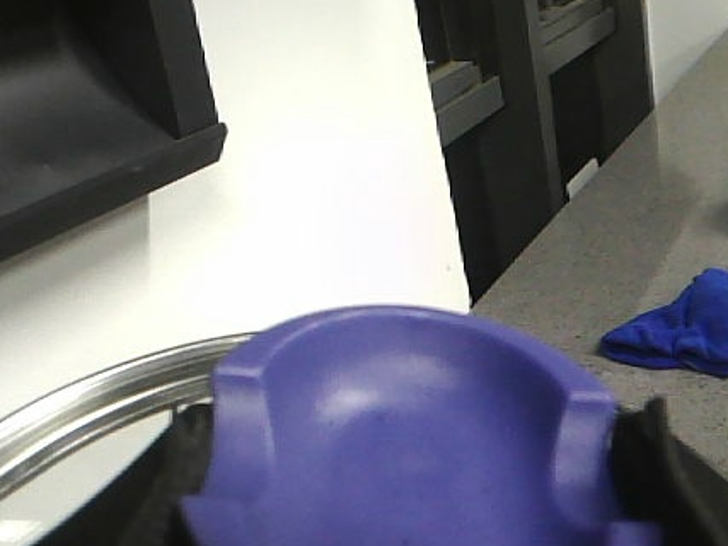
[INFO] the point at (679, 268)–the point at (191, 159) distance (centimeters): 64.6
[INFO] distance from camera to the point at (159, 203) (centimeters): 55.6
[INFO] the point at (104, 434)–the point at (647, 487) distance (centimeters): 15.2
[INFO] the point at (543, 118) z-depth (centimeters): 177.3
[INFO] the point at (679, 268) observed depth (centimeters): 93.7
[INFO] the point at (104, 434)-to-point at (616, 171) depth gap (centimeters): 108.1
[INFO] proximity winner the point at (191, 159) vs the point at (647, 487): point at (647, 487)
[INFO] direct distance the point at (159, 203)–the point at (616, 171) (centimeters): 92.0
